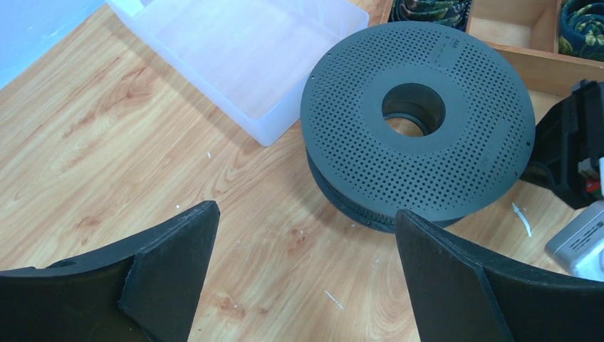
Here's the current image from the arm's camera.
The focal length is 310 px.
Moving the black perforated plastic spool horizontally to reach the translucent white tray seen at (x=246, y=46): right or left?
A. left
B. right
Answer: A. left
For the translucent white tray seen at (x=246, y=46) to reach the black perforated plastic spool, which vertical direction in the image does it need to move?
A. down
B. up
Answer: A. down
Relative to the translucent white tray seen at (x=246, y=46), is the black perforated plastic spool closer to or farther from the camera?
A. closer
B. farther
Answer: A. closer
